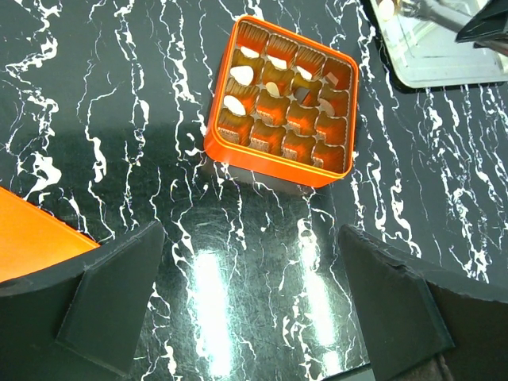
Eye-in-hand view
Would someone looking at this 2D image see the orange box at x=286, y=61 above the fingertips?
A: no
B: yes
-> B
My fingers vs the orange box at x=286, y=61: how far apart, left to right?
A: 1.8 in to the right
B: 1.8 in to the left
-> A
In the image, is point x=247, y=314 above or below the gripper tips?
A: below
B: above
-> A
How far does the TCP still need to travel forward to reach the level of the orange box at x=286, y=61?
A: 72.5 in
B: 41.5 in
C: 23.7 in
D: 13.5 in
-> D
